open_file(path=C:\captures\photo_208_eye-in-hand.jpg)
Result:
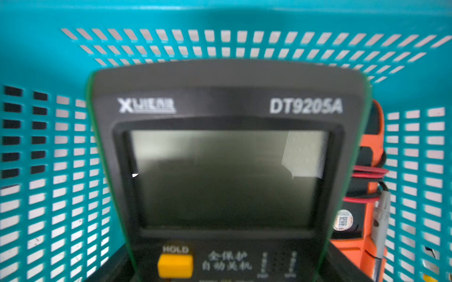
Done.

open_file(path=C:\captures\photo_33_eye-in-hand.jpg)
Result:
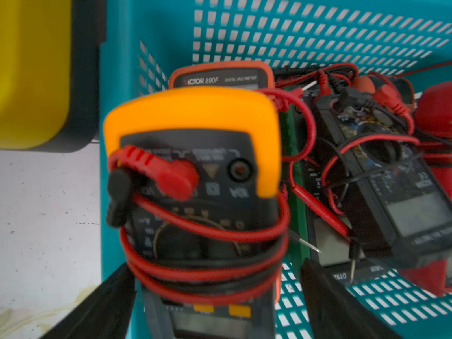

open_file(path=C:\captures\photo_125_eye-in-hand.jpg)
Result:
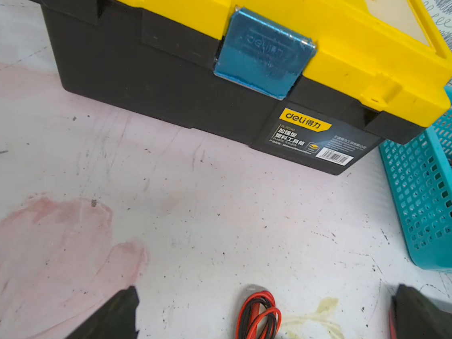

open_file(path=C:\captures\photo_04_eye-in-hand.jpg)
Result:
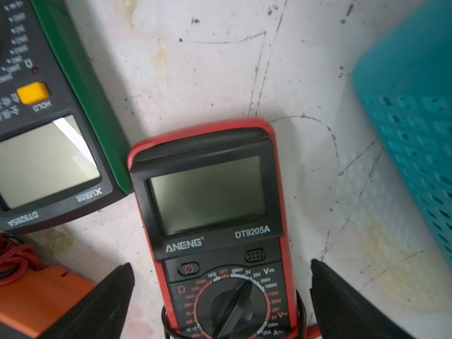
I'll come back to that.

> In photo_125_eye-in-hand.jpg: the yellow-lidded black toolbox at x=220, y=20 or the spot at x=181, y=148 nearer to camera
yellow-lidded black toolbox at x=220, y=20
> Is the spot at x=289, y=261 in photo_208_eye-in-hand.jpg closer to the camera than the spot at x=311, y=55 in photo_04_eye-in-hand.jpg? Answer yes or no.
yes
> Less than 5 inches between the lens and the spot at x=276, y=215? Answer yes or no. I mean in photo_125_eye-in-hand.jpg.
no
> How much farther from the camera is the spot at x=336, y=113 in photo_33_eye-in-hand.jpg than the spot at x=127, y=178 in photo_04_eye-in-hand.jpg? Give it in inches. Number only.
1.3
